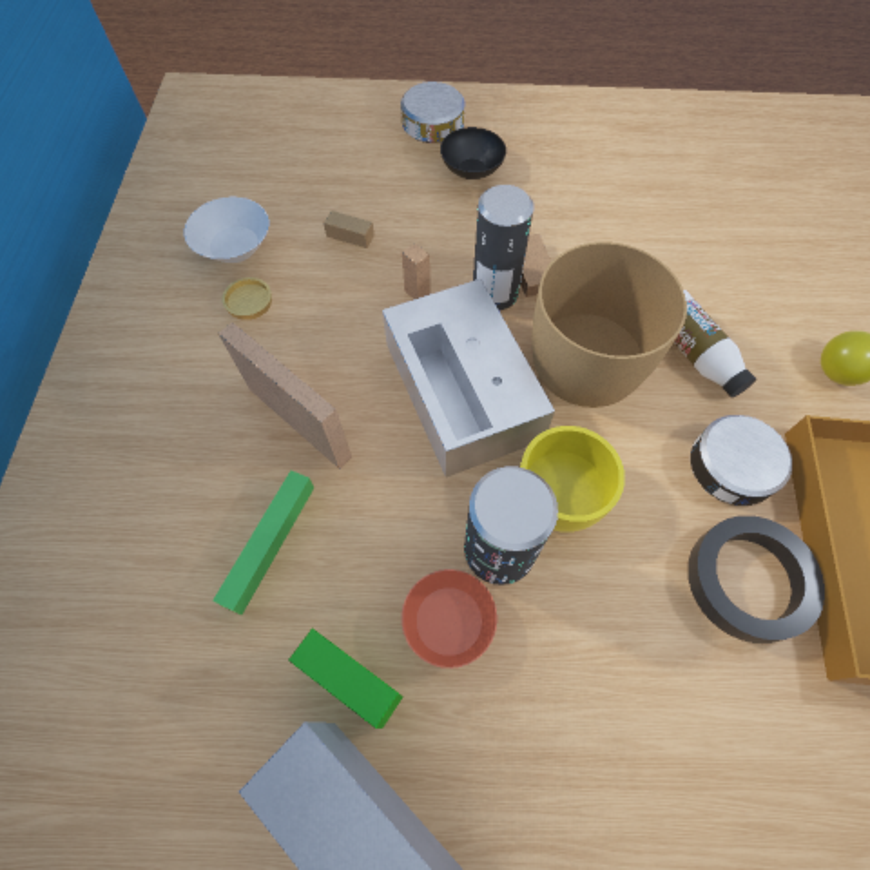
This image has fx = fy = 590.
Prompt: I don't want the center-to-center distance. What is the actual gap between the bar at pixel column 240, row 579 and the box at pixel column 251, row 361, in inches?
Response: 1.1 inches

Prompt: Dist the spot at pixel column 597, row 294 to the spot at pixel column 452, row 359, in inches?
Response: 7.1 inches

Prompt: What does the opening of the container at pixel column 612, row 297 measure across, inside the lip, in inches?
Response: 5.2 inches

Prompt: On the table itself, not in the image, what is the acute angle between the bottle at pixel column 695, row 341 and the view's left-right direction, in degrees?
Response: 62 deg

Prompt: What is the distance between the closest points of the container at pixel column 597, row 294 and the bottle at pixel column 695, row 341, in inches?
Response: 0.9 inches

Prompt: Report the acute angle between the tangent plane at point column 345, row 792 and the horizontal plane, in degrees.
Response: 0 deg

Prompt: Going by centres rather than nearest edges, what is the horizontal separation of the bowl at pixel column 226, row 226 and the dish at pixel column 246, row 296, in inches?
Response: 3.5 inches

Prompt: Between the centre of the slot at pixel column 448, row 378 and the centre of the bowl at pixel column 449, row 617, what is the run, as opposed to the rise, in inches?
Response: 8.3 inches

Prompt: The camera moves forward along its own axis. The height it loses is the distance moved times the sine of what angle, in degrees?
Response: 64 deg

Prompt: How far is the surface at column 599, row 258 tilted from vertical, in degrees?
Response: 1 deg

